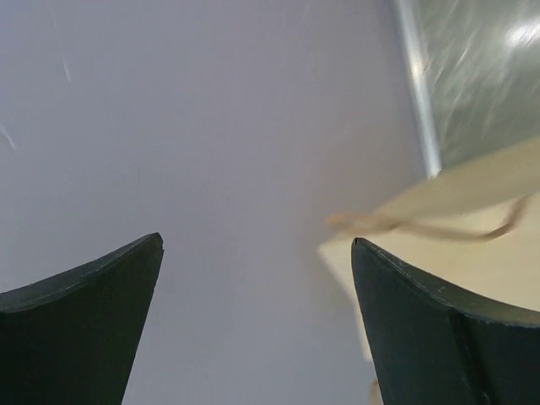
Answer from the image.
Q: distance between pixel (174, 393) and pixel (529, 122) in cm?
45.7cm
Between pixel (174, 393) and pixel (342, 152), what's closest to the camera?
pixel (174, 393)
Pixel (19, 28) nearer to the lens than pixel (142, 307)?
no
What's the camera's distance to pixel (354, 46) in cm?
39.0cm
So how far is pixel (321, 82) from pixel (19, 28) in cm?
25.4cm
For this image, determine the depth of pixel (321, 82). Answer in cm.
34.5cm
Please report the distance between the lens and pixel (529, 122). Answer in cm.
37.5cm
